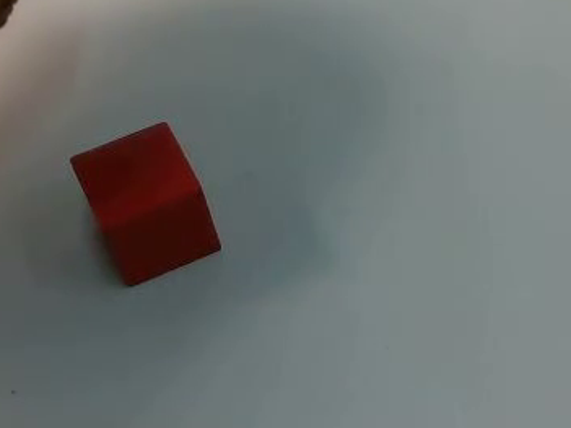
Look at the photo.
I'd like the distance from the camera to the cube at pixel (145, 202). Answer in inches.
17.8 in.
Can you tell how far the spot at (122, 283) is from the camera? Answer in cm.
The spot at (122, 283) sits about 48.7 cm away.
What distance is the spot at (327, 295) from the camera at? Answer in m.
Its depth is about 0.467 m.
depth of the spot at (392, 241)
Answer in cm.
Roughly 48.2 cm from the viewpoint.
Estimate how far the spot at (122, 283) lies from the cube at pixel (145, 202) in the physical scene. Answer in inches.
Straight line: 2.2 in.
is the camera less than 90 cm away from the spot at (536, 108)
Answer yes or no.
yes
